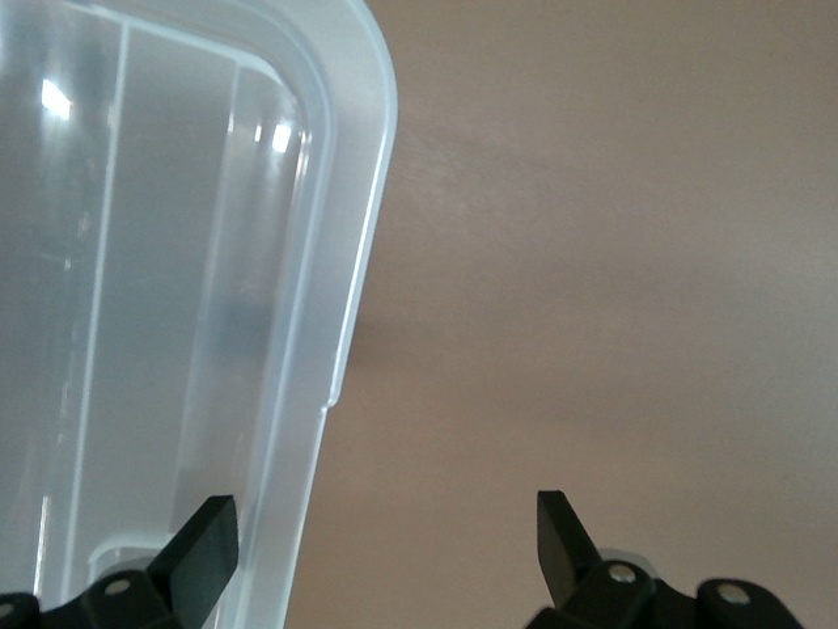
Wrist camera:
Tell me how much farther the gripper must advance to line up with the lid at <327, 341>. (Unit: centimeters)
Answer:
2.1
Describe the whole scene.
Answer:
A translucent plastic container or lid with rounded corners fills much of the left side, with bright reflections on it. The rest of the background is a plain, slightly shiny brownish surface. Two black gripper fingers with metal screws reach in from the bottom edge.
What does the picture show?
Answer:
A robot gripper's black fingers are over a plain brownish surface, with a clear plastic container or lid on the left.
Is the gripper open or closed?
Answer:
It's open.
